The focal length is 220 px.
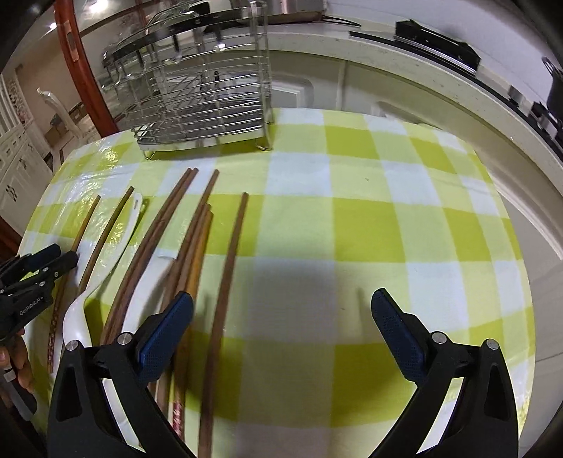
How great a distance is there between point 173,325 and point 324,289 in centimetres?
9.4

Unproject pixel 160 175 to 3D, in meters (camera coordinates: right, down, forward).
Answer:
(-0.134, -0.062, 0.204)

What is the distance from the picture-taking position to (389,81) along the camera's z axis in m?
0.25

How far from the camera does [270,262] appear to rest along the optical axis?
14.9cm

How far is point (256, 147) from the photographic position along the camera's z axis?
0.21m

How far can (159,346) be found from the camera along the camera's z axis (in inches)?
2.69

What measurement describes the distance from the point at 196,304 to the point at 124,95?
1.06m

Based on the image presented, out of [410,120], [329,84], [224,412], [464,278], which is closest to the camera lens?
[224,412]

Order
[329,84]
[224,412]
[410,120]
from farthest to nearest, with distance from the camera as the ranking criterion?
[329,84]
[410,120]
[224,412]

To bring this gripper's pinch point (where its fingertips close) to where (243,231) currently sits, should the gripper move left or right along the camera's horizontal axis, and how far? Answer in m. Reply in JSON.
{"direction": "left", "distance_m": 0.031}

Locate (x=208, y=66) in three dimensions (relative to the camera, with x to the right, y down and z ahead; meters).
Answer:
(-0.203, -0.450, 0.432)

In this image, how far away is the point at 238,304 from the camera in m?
0.14

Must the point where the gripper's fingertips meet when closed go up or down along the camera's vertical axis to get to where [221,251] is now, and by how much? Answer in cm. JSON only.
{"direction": "up", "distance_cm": 2.3}

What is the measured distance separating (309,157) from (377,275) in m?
0.13

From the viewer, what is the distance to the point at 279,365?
114 millimetres

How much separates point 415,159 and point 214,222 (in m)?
0.22

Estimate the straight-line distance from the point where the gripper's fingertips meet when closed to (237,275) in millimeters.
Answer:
37

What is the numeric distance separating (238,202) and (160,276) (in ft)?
0.28

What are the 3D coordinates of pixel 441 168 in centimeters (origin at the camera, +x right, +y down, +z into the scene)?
(18.5, -7.5, 19.6)

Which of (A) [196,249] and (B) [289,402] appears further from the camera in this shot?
(A) [196,249]

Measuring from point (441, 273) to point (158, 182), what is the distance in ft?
0.91

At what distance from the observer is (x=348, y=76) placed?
296 mm

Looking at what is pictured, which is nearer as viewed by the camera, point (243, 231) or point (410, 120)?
point (243, 231)

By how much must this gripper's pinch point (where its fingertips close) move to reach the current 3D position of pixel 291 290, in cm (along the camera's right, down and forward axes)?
(0.5, 0.1, 0.9)

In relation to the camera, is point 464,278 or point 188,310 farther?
point 464,278

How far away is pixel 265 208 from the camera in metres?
0.17

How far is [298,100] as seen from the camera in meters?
0.40
